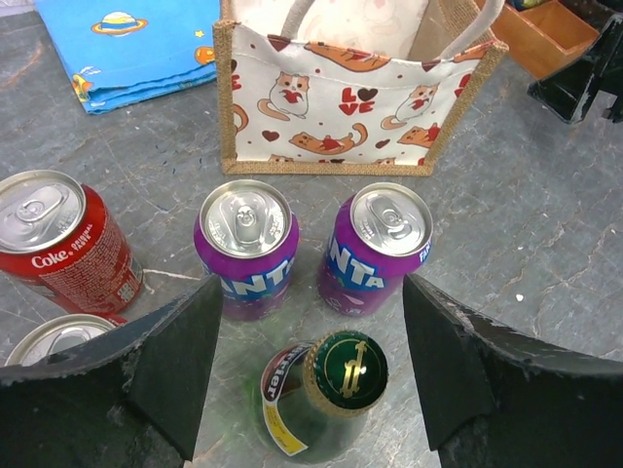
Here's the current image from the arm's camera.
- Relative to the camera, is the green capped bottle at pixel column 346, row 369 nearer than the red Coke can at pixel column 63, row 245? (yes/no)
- yes
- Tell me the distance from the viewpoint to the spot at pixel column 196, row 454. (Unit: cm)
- Approximately 26.1 centimetres.
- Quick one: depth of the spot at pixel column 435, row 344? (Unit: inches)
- It's 4.3 inches away.
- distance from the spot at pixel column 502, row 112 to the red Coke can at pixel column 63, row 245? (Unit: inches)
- About 19.2 inches.
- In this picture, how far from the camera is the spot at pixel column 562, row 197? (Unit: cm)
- About 42.4 centimetres.
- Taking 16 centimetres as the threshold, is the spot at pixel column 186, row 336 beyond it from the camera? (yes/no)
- no
